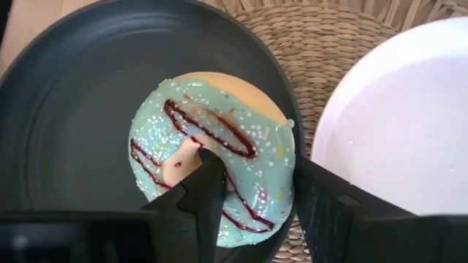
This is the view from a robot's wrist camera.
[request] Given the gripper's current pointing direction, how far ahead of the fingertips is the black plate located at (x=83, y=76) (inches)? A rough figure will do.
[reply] 3
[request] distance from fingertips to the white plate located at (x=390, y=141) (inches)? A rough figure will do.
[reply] 4
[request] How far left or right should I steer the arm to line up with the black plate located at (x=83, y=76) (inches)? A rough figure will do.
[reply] 4 to the left
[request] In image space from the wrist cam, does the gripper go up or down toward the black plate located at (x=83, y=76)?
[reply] up
